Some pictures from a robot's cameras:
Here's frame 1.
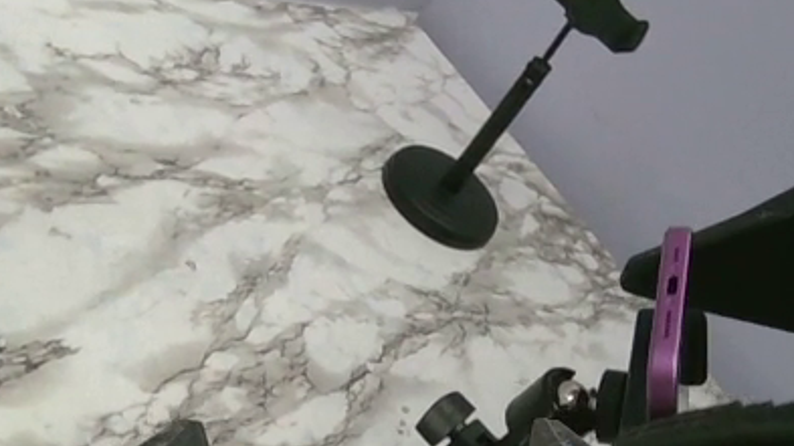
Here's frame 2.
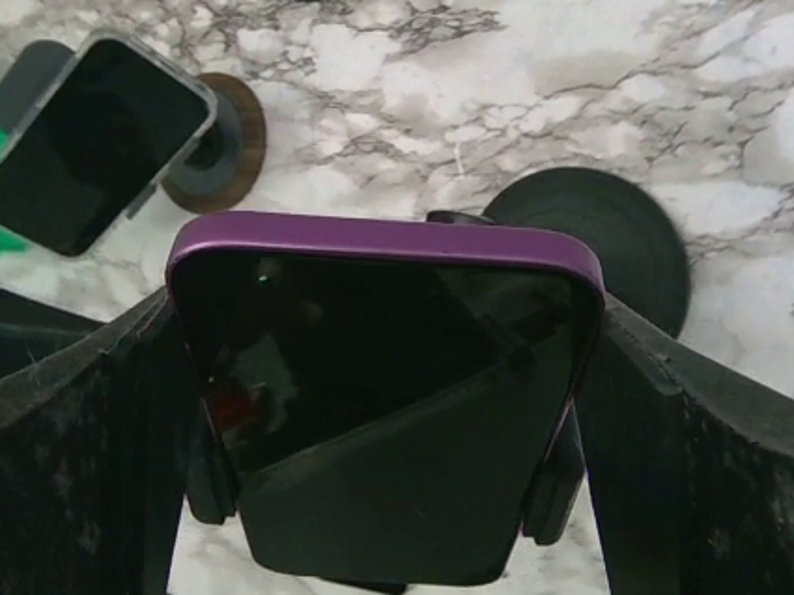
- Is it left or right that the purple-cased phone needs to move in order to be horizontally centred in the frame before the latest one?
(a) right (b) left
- (b) left
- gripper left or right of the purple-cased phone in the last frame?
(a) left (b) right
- (b) right
